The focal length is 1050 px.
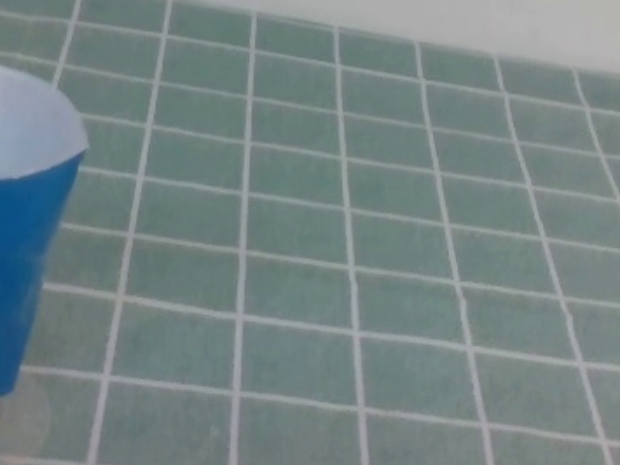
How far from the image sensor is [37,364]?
14.81 inches

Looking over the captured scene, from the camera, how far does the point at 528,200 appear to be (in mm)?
521

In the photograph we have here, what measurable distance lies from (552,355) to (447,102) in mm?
179

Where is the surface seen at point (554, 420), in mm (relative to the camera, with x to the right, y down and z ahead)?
(95, 73, 415)

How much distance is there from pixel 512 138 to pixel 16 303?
0.33 metres

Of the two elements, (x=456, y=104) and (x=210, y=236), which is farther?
(x=456, y=104)

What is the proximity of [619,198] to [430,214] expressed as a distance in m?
0.11

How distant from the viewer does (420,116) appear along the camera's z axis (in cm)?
55.5

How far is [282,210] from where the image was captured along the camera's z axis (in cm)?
47.2

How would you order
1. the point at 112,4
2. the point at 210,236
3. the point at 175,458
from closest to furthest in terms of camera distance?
the point at 175,458 → the point at 210,236 → the point at 112,4

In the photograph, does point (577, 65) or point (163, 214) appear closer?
point (163, 214)

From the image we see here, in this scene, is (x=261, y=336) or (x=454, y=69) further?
(x=454, y=69)

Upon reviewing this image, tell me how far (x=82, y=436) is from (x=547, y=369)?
191mm

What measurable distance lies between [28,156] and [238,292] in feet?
0.51

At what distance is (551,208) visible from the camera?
1.706 ft

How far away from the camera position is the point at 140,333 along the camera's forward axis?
1.308 ft

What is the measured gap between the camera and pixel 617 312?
474 millimetres

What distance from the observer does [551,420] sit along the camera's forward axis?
0.41 m

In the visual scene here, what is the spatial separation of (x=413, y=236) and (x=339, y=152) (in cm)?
6.2

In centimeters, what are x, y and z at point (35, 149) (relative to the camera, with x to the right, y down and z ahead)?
(-7.5, -2.3, 28.6)

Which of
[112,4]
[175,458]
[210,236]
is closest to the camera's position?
[175,458]

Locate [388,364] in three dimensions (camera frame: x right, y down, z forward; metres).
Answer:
(0.031, 0.052, 0.417)

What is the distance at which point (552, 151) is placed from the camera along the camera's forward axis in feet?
1.83
